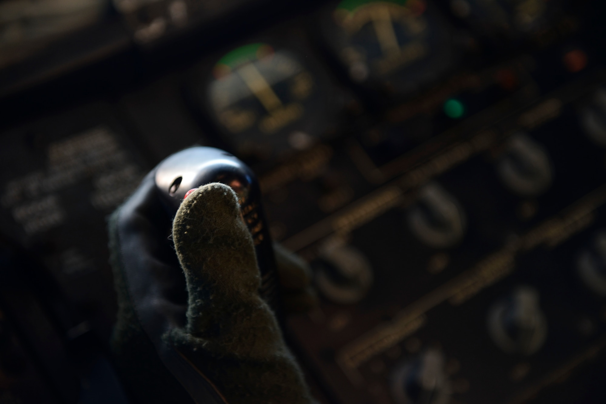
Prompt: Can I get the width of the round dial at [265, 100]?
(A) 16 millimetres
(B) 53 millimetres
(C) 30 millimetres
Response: (B)

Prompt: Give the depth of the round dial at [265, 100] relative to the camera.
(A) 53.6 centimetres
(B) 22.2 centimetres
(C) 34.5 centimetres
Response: (C)

